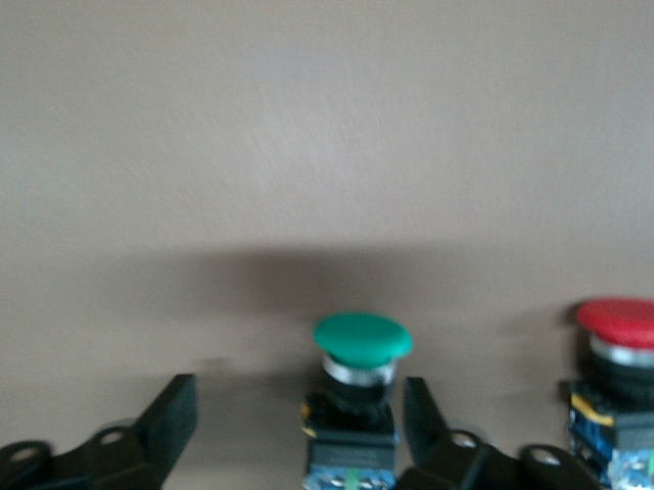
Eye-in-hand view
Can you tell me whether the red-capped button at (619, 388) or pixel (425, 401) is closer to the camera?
pixel (425, 401)
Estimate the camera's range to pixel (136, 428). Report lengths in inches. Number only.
4.5
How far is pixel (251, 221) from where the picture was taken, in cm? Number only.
16.9
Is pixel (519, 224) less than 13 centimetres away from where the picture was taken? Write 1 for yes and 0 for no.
0
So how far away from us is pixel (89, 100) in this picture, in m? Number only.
0.163
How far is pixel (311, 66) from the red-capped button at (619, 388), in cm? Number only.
18.1
